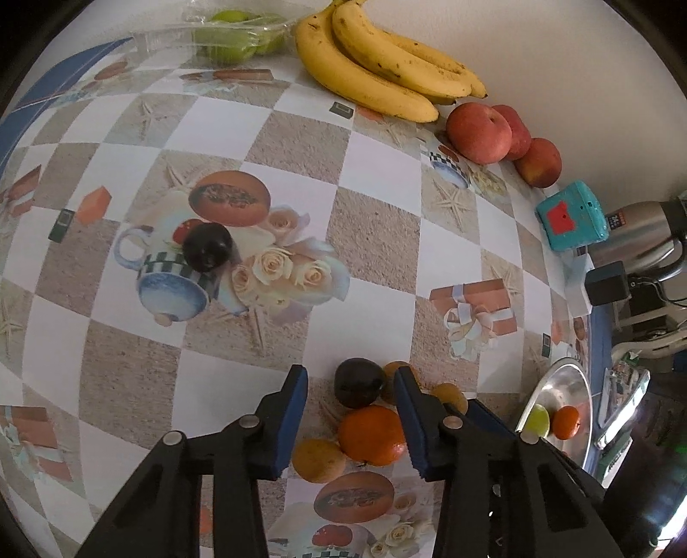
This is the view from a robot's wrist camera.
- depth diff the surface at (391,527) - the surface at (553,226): -0.13 m
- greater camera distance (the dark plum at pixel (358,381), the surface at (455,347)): the surface at (455,347)
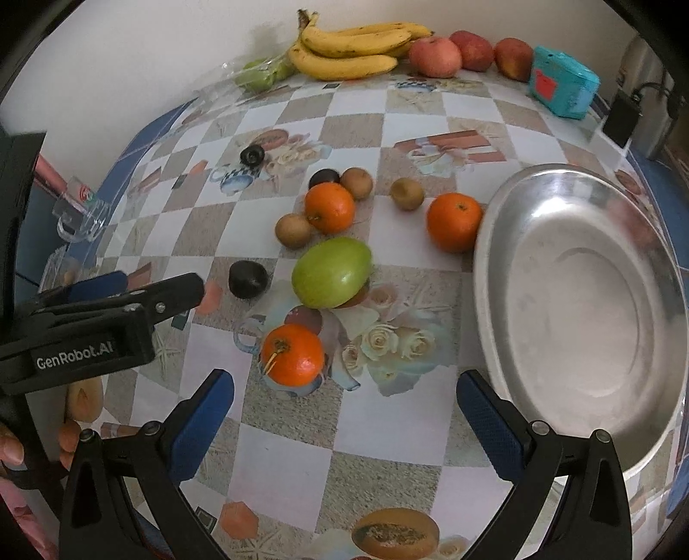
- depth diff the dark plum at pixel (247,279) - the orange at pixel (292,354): 0.04 m
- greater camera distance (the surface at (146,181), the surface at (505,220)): the surface at (146,181)
